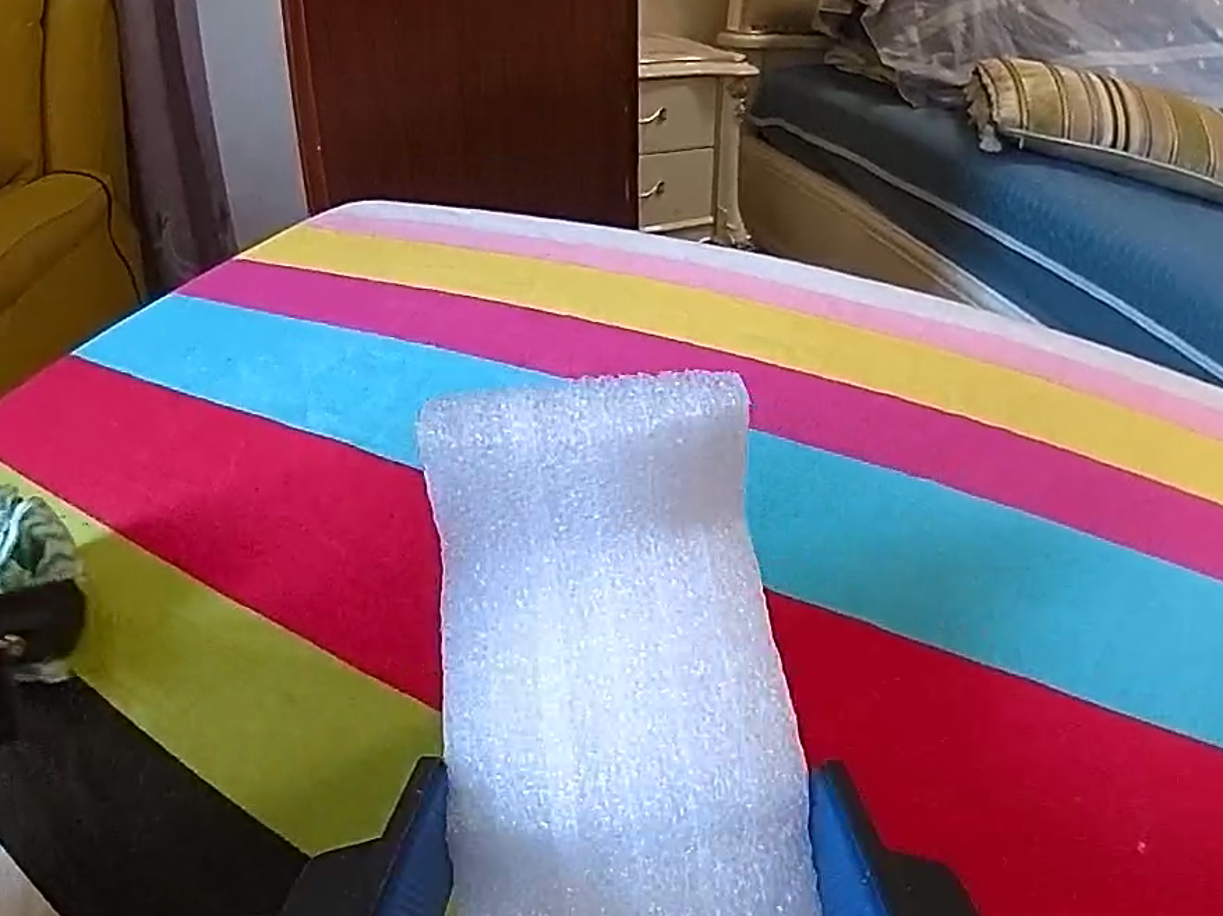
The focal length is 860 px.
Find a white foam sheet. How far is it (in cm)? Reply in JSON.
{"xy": [626, 823], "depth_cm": 11.7}
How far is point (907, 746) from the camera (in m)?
0.169
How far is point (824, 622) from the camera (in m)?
0.196
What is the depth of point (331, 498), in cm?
23.8
